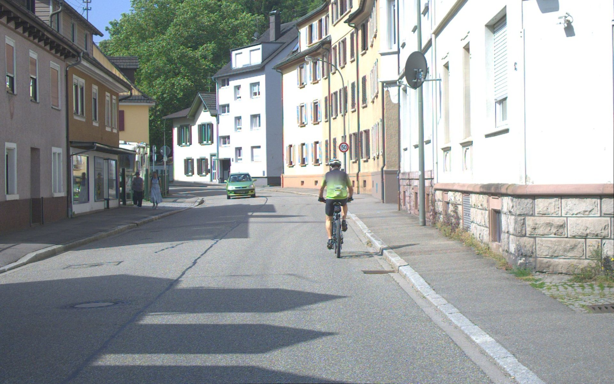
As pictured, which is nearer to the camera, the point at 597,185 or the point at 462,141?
the point at 597,185

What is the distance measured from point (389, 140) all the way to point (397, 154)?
517 centimetres

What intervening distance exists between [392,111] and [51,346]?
3883cm

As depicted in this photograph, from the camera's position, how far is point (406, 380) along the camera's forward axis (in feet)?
26.9

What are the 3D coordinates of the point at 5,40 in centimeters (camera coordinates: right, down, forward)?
(-726, -356, 2658)

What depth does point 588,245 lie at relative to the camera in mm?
14252

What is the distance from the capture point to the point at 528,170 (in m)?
14.9

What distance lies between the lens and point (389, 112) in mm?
49730

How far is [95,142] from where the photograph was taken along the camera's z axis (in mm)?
36640

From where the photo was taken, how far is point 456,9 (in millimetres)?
23638

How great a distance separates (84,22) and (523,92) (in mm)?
29665

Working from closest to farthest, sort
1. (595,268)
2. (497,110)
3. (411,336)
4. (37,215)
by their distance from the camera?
(411,336), (595,268), (497,110), (37,215)

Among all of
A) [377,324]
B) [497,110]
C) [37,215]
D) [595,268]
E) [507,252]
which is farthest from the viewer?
[37,215]

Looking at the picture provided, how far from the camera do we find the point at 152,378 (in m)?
8.17

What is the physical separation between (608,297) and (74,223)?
21508 mm

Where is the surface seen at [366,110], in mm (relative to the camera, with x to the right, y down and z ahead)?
(3476, -4333, 61439)

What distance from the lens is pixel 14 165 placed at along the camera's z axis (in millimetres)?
27369

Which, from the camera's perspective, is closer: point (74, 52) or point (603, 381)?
point (603, 381)

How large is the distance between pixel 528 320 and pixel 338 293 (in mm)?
3355

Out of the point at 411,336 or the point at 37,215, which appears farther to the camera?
the point at 37,215

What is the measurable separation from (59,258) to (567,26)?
465 inches

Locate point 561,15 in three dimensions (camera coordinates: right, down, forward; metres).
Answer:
(3.40, -2.27, 14.53)

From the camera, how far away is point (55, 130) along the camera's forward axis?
32.3 m
